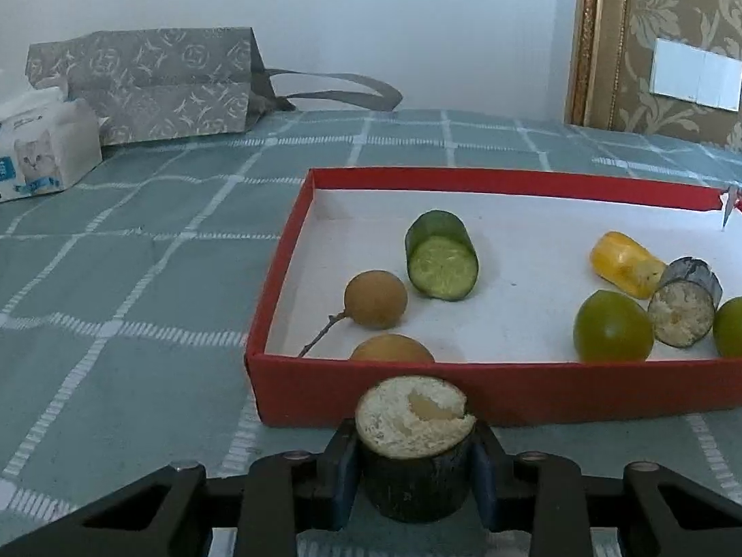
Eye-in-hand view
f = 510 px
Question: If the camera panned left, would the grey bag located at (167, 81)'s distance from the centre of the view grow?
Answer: No

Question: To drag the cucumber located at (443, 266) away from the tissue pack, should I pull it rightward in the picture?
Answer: Yes

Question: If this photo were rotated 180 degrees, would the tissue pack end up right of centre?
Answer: Yes

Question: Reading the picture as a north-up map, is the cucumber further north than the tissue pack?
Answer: No

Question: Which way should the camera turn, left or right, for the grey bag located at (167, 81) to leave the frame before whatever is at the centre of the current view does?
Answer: Right

